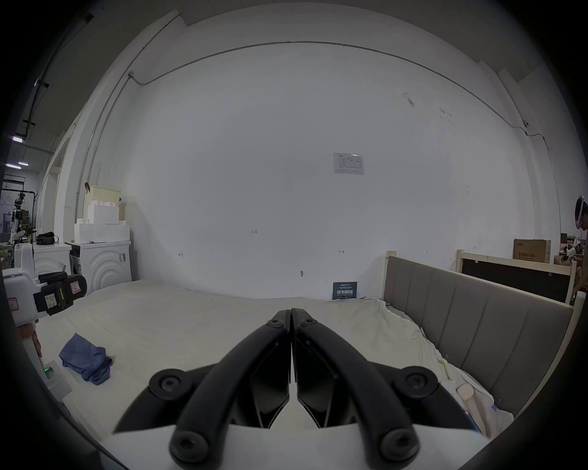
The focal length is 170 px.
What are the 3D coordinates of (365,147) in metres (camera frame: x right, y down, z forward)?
(0.538, -0.670, 1.139)

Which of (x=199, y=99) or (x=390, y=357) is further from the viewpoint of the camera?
(x=199, y=99)

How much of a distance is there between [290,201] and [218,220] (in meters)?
0.543

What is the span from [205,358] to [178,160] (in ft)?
4.935

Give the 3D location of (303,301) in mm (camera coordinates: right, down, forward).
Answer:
(61, 430, 1087)

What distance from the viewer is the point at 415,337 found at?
521 mm

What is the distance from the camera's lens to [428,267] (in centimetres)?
62.5

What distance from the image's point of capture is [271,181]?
117.9 cm

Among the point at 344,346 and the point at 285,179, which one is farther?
the point at 285,179

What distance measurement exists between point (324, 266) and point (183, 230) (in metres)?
1.128

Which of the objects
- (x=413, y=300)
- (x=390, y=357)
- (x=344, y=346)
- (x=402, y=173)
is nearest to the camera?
(x=344, y=346)

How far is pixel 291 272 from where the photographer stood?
1.177 m

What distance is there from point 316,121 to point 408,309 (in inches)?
54.55

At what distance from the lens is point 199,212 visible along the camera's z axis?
1.209 m

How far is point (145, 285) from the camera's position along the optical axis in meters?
1.040

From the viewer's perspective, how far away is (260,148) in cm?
117.9

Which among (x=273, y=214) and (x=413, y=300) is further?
(x=273, y=214)

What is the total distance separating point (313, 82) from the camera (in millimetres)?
1146

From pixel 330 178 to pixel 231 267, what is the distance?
0.950 meters

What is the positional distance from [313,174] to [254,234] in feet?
1.933

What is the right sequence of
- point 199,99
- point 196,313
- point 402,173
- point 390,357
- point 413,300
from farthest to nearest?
1. point 199,99
2. point 402,173
3. point 196,313
4. point 413,300
5. point 390,357

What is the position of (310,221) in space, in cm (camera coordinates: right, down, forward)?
(10.8, -9.1, 116.9)

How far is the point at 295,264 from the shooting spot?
1176 millimetres
